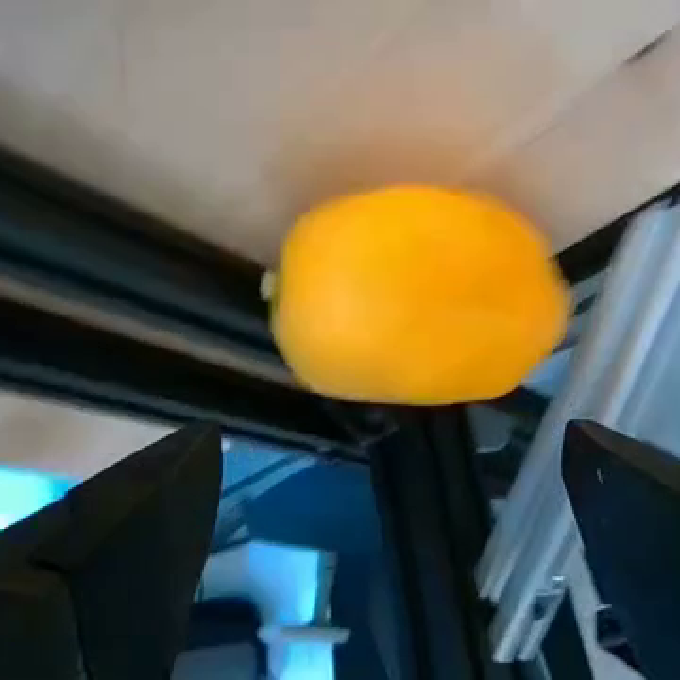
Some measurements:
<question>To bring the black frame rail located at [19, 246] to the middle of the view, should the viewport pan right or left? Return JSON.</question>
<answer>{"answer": "left"}</answer>
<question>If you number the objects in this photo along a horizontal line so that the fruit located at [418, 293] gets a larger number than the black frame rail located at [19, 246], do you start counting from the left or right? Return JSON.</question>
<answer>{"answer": "left"}</answer>
